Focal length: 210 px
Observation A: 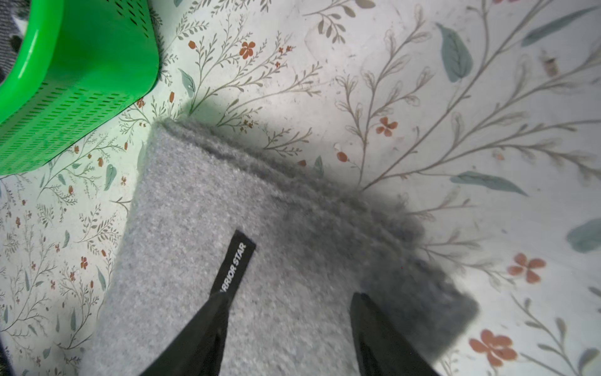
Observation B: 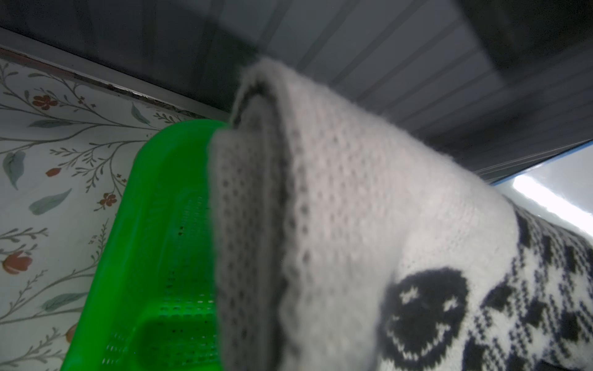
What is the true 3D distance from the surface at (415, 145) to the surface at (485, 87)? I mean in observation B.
36.0 centimeters.
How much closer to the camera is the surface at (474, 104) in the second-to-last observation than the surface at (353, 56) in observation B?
14.0 centimeters.
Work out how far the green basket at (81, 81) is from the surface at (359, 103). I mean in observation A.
21.5 centimeters.
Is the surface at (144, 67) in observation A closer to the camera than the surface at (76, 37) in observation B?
Yes.
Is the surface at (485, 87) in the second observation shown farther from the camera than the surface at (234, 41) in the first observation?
Yes.
